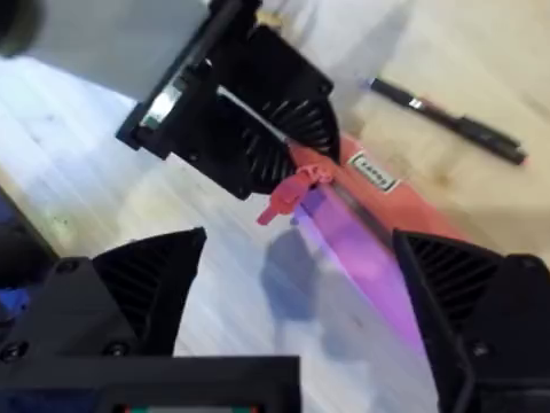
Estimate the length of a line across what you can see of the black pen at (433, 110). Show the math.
Real size ~ 12.7 cm
Edge pixels: (372, 80), (525, 156)
Size in pixels = sqrt((525 - 372)**2 + (156 - 80)**2) = 171 px
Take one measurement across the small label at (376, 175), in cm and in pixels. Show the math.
Real size ~ 3.7 cm
Edge pixels: (352, 156), (394, 189)
Size in pixels = sqrt((394 - 352)**2 + (189 - 156)**2) = 53 px
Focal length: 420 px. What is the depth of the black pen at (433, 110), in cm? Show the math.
Distance = focal length * real size / size in pixels = 420 * 12.7 / 171 = 31.2 cm
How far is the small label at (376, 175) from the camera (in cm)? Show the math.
Distance = focal length * real size / size in pixels = 420 * 3.7 / 53 = 29.3 cm
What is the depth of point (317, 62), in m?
0.35
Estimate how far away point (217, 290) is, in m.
0.37
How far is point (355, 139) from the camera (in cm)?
31.4
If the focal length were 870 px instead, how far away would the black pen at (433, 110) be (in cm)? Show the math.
Distance = focal length * real size / size in pixels = 870 * 12.7 / 171 = 64.6 cm
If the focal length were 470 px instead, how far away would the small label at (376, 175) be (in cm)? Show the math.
Distance = focal length * real size / size in pixels = 470 * 3.7 / 53 = 32.8 cm
